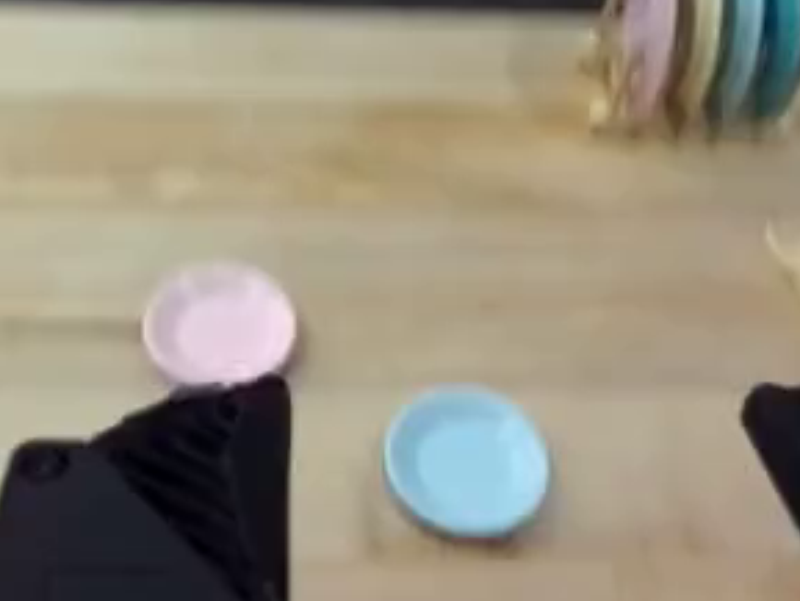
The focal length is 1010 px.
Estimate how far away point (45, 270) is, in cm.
55.2
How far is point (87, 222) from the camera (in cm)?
57.4
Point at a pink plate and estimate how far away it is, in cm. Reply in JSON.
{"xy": [220, 322], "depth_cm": 52.9}
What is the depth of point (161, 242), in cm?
56.8
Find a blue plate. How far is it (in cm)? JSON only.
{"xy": [463, 455], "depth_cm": 49.2}
